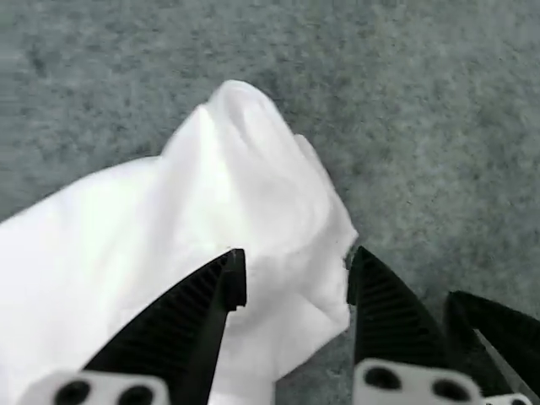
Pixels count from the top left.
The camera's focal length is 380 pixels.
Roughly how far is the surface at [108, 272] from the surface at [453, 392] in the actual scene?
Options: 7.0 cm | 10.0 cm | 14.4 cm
14.4 cm
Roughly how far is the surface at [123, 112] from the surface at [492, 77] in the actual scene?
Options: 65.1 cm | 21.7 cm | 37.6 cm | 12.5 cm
21.7 cm
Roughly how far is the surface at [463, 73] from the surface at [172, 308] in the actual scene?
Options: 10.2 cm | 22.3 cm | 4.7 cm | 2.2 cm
22.3 cm
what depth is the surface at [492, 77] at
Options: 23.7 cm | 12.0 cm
23.7 cm
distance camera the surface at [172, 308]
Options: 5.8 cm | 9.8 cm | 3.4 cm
9.8 cm
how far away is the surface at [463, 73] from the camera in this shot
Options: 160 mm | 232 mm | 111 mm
232 mm
